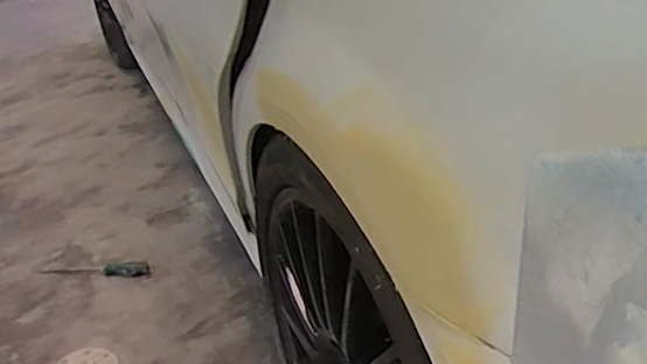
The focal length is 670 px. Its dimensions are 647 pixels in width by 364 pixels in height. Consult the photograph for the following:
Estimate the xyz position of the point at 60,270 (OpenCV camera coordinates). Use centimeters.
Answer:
(-64.1, 21.5, 164.1)

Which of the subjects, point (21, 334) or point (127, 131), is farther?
point (127, 131)

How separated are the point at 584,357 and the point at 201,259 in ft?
4.911

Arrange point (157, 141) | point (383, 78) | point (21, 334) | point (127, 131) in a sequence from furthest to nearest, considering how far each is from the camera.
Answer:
1. point (127, 131)
2. point (157, 141)
3. point (21, 334)
4. point (383, 78)

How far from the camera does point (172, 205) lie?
1.811 metres

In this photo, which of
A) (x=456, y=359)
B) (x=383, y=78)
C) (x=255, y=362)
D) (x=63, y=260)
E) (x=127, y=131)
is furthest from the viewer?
(x=127, y=131)

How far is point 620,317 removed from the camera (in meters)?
0.222

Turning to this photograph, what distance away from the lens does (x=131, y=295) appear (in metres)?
1.530

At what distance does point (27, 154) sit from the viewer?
2313 millimetres

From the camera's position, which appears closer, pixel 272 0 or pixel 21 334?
pixel 272 0

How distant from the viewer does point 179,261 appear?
1.661 meters

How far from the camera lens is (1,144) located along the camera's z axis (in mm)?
2392

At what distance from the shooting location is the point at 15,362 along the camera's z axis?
1.397 meters

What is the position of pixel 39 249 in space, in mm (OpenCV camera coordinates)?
(-742, 175, 1759)

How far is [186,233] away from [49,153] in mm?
793

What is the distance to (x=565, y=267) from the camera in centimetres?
24.0

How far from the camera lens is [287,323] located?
3.284 ft

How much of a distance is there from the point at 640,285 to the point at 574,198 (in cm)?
3.9

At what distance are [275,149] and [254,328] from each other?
2.385 ft

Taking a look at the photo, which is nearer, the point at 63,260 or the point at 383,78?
the point at 383,78

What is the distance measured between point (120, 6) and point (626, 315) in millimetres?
2750

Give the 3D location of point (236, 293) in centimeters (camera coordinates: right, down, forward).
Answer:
(-19.2, 24.7, 149.0)

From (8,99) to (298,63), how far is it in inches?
94.43
